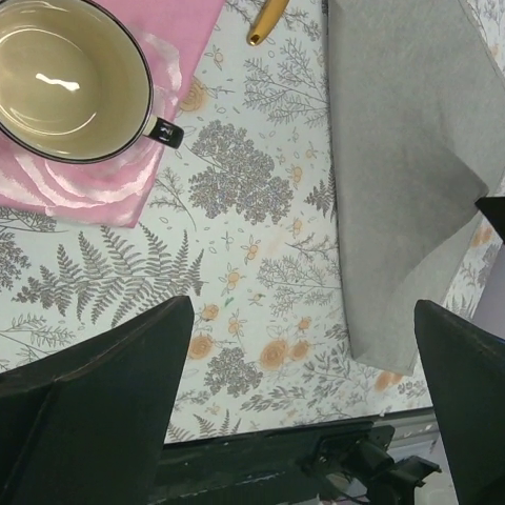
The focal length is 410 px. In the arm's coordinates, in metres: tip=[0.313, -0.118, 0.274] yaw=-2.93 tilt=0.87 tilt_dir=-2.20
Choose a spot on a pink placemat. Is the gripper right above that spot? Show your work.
Pink placemat: pixel (93, 184)
Spot straight below the gripper: (103, 201)
Gap right in the image: about -0.005 m
Gap up in the image: about 0.014 m
Image right, in the arm's axes = (cos(yaw), sin(yaw)) = (cos(-2.93), sin(-2.93)) = (-0.978, -0.210)
Image up, in the arm's axes = (-sin(yaw), cos(yaw)) = (0.210, -0.978)
Move = gap right * image right + gap up * image up = -0.005 * (-0.978, -0.210) + 0.014 * (0.210, -0.978) = (0.008, -0.013) m
New position = tip + move = (0.313, -0.118) + (0.008, -0.013) = (0.321, -0.131) m
Distance to move = sqrt(0.008^2 + (-0.013)^2) = 0.015 m
Lined up (within 0.02 m)? 0.015 < 0.02, so yes
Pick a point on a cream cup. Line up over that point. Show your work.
Cream cup: pixel (61, 79)
Spot straight below the gripper: (103, 201)
Gap right in the image: about -0.014 m
Gap up in the image: about 0.088 m
Image right, in the arm's axes = (cos(yaw), sin(yaw)) = (cos(-2.93), sin(-2.93)) = (-0.978, -0.210)
Image up, in the arm's axes = (-sin(yaw), cos(yaw)) = (0.210, -0.978)
Move = gap right * image right + gap up * image up = -0.014 * (-0.978, -0.210) + 0.088 * (0.210, -0.978) = (0.032, -0.083) m
New position = tip + move = (0.313, -0.118) + (0.032, -0.083) = (0.345, -0.201) m
Distance to move = sqrt(0.032^2 + (-0.083)^2) = 0.089 m
Already lined up (within 0.02 m)? 0.089 >= 0.02, so no
